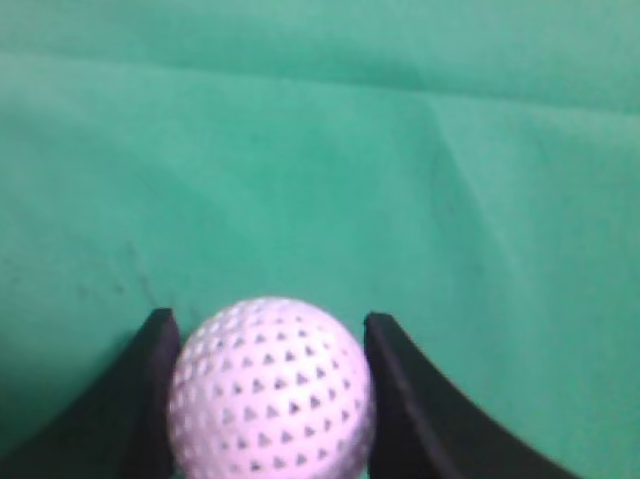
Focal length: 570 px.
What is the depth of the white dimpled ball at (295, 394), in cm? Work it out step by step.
Actual span ≈ 3.5 cm
Edges: (170, 394), (373, 394)
Span in pixels = 373 - 170 = 203 px
Depth = focal length · actual span / span in pixels = 570 · 3.5 / 203 = 9.8 cm
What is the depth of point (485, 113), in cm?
15.8
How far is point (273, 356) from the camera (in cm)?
9.5
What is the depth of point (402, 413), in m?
0.086
